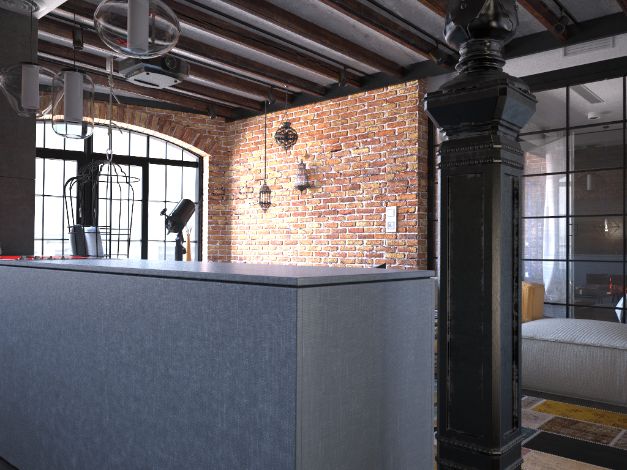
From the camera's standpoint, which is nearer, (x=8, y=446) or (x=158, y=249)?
(x=8, y=446)

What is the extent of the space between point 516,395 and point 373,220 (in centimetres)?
447

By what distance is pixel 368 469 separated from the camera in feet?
4.50

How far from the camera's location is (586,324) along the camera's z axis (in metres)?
3.65

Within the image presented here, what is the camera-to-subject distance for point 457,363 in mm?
1240

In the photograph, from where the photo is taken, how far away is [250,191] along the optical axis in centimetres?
695

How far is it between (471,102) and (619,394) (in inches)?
107

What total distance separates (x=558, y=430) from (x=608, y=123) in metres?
2.82

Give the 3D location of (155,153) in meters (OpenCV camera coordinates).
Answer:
(-12.56, -6.74, 43.24)

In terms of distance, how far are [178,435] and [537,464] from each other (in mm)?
1584

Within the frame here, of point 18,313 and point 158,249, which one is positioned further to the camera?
point 158,249

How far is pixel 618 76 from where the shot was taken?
14.4 ft

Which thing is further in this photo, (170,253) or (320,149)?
(170,253)

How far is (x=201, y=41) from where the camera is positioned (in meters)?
4.81

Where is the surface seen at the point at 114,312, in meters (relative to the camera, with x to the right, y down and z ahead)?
(-0.62, 0.23, 1.69)

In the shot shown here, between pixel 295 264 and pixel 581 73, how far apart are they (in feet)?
11.5

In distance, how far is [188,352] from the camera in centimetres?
143

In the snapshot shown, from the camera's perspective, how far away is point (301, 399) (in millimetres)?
1186

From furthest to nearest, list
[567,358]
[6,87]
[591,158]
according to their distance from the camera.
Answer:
[591,158] > [567,358] > [6,87]

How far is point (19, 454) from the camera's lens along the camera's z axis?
7.08 ft

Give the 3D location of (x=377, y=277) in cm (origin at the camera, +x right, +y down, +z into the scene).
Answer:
(17, 10, 141)

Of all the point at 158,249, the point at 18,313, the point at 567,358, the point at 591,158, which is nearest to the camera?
the point at 18,313

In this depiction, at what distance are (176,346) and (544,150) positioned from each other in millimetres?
4193
